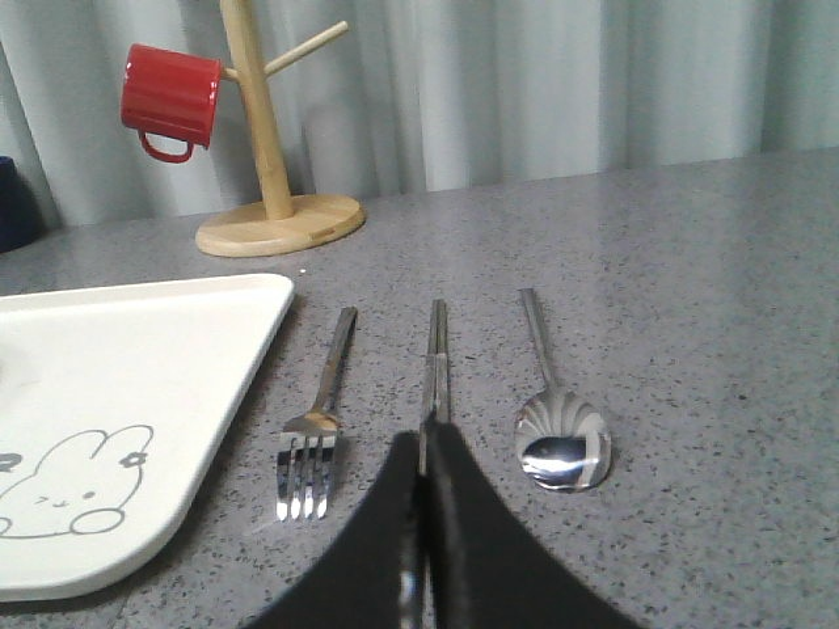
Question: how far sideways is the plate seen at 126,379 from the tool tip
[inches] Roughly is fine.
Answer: left: 6 in

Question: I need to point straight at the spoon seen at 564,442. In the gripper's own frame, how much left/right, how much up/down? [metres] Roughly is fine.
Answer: right: 0.05 m, then down: 0.07 m

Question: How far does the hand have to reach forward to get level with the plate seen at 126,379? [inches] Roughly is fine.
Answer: 9 in

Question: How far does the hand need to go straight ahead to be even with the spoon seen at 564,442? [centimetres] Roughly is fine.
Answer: 12 cm

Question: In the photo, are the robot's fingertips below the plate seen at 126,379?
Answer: yes

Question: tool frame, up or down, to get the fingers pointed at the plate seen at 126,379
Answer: down

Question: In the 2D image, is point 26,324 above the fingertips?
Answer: yes

